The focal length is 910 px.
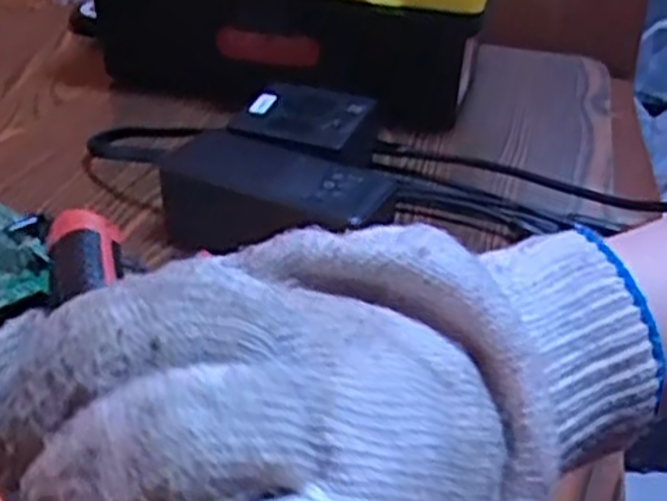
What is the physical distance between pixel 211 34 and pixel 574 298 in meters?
0.501

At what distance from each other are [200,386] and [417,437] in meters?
0.045

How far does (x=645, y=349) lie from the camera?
0.225 m

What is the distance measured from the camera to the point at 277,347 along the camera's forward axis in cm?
17.9

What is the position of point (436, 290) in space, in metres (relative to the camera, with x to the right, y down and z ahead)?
(0.023, 0.009, 0.202)

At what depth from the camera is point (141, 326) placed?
16.9 centimetres

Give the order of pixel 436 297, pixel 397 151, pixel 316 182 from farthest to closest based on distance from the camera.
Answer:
pixel 397 151
pixel 316 182
pixel 436 297

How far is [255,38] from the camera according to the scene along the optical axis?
657 millimetres

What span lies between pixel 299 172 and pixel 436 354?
1.072ft

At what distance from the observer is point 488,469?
19.0 cm

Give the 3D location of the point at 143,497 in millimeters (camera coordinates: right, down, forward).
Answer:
(-31, 40, 153)

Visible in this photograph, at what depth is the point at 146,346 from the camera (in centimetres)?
16.7

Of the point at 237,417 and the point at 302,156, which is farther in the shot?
the point at 302,156

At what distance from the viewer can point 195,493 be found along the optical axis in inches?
6.06

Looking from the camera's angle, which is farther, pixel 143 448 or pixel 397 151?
pixel 397 151

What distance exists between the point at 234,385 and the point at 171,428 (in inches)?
0.55

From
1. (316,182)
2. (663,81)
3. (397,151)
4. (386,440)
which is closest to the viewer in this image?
(386,440)

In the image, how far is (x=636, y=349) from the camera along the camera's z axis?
0.224 metres

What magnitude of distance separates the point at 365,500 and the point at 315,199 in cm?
34.2

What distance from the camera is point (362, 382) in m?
0.178

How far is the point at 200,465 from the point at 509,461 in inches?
2.91

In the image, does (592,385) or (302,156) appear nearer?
(592,385)

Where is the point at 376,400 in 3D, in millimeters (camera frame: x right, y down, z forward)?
(8, 29, 177)
